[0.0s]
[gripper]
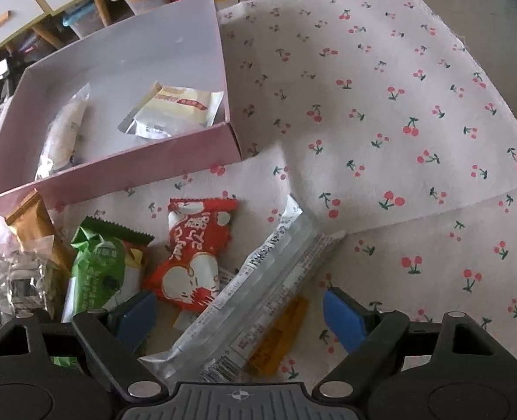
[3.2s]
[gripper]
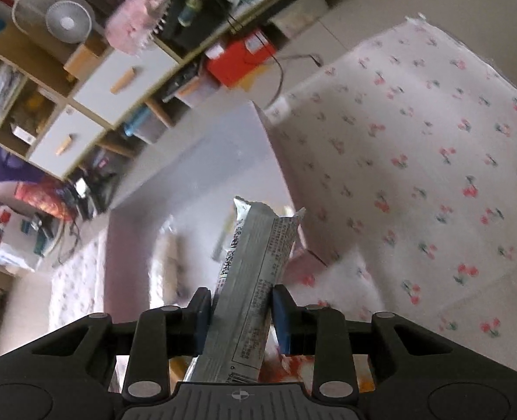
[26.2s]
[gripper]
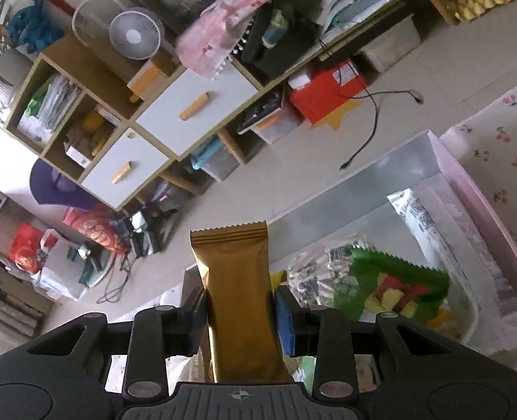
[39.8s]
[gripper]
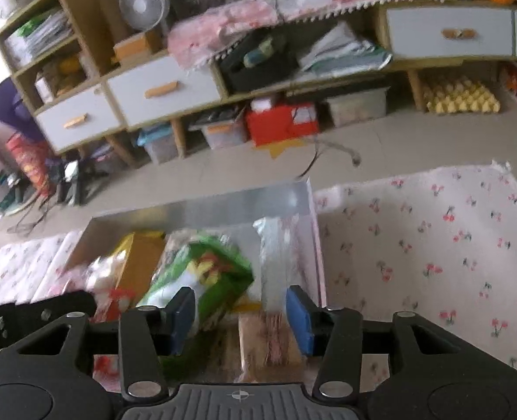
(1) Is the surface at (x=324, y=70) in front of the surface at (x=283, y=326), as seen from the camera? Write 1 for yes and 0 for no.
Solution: 0
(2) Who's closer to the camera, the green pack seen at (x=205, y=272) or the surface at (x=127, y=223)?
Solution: the green pack seen at (x=205, y=272)
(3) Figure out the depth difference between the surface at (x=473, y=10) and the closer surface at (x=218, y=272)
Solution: 0.486 m
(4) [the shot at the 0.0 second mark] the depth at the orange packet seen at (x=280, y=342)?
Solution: 0.176 m
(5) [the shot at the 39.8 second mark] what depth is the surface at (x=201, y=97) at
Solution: 1.006 m
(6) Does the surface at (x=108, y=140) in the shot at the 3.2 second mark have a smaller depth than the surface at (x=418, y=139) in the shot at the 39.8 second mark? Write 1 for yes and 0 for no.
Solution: 0
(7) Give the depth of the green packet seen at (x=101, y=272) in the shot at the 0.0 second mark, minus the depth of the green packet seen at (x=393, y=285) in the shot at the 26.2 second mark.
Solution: 0.035 m
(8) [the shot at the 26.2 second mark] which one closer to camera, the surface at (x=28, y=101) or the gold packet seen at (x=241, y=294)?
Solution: the gold packet seen at (x=241, y=294)
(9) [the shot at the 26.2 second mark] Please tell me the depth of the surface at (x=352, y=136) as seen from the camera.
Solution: 0.852 m
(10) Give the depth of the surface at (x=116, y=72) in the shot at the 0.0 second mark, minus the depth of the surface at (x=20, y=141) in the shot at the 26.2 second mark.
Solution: -0.668 m
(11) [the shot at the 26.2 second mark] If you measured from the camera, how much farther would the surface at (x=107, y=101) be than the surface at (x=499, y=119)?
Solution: 0.724 m
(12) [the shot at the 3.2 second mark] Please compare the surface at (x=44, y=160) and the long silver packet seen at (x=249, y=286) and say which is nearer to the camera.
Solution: the long silver packet seen at (x=249, y=286)
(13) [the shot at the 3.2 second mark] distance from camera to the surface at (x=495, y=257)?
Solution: 0.182 m
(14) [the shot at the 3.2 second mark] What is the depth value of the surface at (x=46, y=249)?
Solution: 1.579 m
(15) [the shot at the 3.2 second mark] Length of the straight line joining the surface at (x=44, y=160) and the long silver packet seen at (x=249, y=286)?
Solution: 1.388 m
